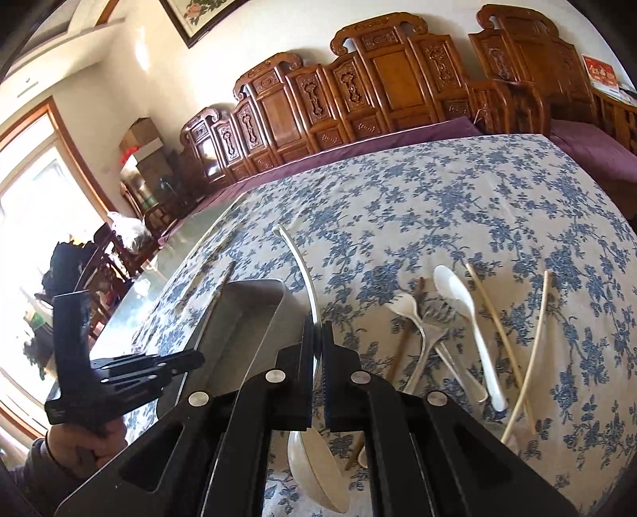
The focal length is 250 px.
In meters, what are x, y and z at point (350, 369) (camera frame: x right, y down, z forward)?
(0.012, 0.038, 0.086)

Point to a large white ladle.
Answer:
(296,259)

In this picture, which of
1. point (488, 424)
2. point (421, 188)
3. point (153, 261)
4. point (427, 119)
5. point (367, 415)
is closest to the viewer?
point (367, 415)

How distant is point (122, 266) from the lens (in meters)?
1.361

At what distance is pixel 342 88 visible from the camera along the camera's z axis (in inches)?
40.27

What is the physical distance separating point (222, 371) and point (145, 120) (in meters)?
2.407

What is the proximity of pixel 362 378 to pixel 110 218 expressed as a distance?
2485mm

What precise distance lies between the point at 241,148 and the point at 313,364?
1.716 m

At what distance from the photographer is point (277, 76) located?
108.4cm

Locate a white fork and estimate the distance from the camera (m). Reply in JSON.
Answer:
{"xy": [407, 308], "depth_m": 0.220}

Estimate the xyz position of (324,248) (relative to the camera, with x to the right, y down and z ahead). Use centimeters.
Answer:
(1.1, -3.1, 38.0)

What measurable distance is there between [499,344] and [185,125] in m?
2.186

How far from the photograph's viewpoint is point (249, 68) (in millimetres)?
1114

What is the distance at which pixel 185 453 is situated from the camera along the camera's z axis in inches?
1.66

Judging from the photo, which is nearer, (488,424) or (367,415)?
(367,415)

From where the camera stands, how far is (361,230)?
0.371m

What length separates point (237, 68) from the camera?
1123 millimetres

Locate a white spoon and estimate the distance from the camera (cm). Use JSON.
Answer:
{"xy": [457, 294], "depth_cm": 21.5}

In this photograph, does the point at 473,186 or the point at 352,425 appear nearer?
the point at 352,425

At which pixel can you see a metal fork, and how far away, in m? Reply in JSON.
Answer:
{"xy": [438, 318], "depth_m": 0.217}

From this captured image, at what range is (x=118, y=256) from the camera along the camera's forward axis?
1.317 m

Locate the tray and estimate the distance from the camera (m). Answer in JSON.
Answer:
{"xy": [238, 313], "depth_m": 0.338}
